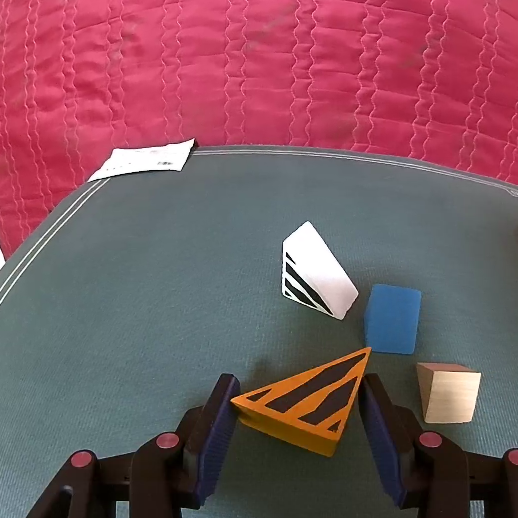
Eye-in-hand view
Q1. To reach the pale wooden block near <448, 387>, which way would the white rectangular block near <315, 281> need to slide across the image, right or left?
A1. right

Q2. Ignoring horizontal offset, is the white paper near <167, 157> down or up from the white rectangular block near <315, 281> in the frame?
A2. up

Q3. The white paper near <167, 157> doesn't move. Which way, right or left, does the pale wooden block near <448, 387> need to travel in the image to reach it?
A3. left

